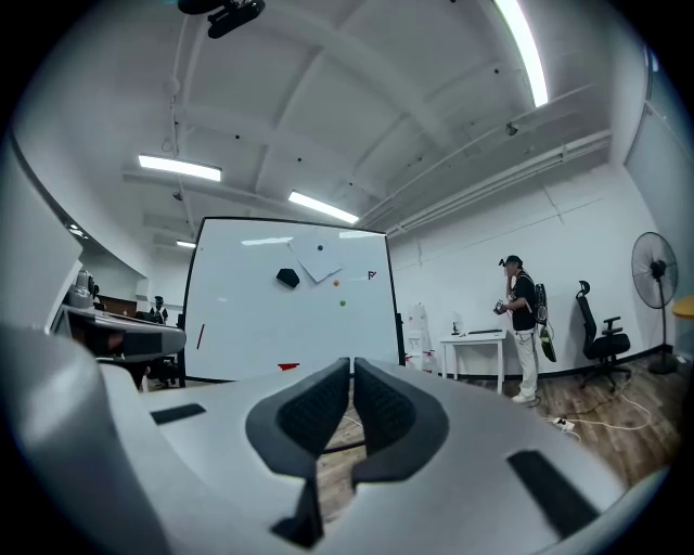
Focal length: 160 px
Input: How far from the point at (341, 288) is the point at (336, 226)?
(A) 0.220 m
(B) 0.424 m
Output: (B)
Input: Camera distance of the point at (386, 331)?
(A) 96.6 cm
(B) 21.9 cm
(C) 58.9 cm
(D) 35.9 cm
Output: (A)
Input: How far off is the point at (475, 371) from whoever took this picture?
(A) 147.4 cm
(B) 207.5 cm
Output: (B)
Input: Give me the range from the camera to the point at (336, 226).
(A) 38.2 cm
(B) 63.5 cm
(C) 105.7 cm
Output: (C)
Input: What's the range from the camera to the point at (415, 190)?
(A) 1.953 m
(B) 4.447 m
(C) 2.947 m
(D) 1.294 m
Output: (C)
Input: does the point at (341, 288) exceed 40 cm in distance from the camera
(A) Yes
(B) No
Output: (A)
